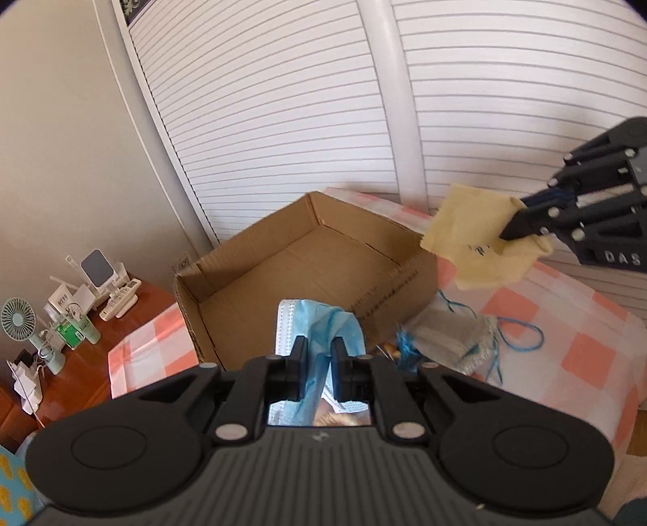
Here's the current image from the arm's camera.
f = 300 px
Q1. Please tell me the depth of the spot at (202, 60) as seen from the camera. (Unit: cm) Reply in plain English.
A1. That's 50.6 centimeters.

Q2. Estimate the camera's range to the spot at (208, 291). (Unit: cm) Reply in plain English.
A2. The spot at (208, 291) sits about 40.8 centimeters away.

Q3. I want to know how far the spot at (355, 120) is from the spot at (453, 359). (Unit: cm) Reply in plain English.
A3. I'd say 39.3 centimeters.

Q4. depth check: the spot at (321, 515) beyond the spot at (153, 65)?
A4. nope

